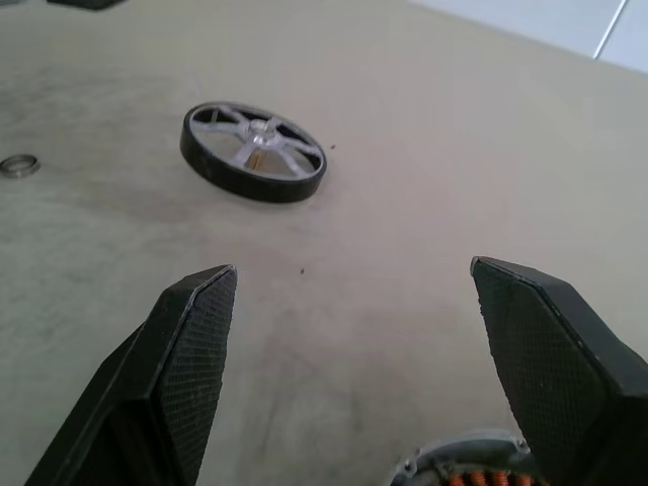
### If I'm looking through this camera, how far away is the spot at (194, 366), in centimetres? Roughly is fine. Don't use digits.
Seven centimetres

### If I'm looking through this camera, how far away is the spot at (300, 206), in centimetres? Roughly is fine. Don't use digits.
Twenty-one centimetres

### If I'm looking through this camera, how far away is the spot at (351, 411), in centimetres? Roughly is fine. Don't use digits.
Thirteen centimetres

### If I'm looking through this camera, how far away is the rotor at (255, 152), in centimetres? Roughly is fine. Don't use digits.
Twenty-one centimetres

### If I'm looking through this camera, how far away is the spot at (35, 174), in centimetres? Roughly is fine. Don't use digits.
Nineteen centimetres

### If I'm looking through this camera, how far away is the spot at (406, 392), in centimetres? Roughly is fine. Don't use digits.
Thirteen centimetres

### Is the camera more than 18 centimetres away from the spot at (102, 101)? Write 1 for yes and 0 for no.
1

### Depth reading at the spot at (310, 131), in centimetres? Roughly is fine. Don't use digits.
Twenty-six centimetres

